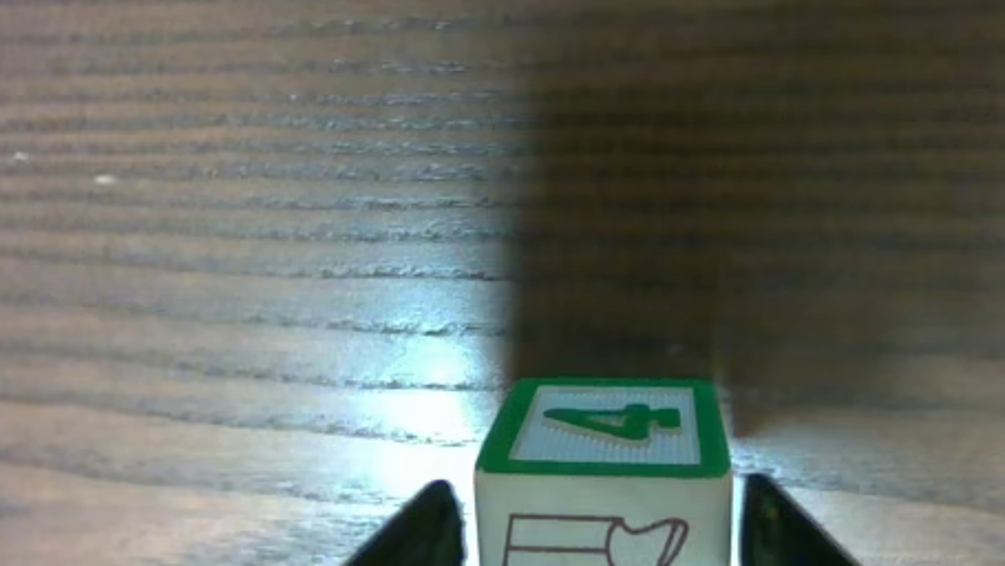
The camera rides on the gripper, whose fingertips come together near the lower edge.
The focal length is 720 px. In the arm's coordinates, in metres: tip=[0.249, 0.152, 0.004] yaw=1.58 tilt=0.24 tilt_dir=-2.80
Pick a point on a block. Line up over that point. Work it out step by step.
Block: pixel (601, 465)
Spot straight below the gripper: (586, 540)
Error right in the image ≈ 0.003 m
Error up in the image ≈ 0.015 m
Image right, in the arm's axes = (cos(yaw), sin(yaw)) = (cos(1.58), sin(1.58)) = (-0.009, 1.000)
Image up, in the arm's axes = (-sin(yaw), cos(yaw)) = (-1.000, -0.009)
Move = error right · image right + error up · image up = 0.003 · (-0.009, 1.000) + 0.015 · (-1.000, -0.009) = (-0.015, 0.003) m
Goal = tip + move = (0.249, 0.152) + (-0.015, 0.003) = (0.234, 0.155) m
Length of the move = √((-0.015)² + 0.003²) = 0.015 m
Lined up before the move (within 0.02 m)? 0.015 < 0.02, so yes
